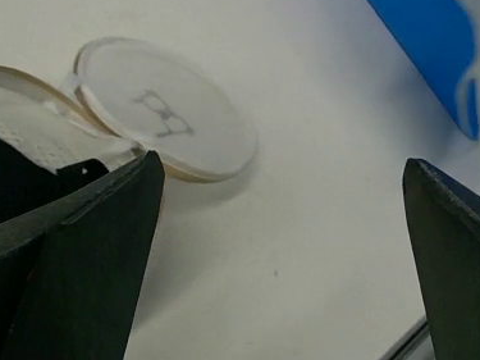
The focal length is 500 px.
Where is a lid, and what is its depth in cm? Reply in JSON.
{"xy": [140, 87], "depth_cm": 42.1}
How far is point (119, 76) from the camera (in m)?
0.41
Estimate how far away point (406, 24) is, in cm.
62.2
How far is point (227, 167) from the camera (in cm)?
38.8
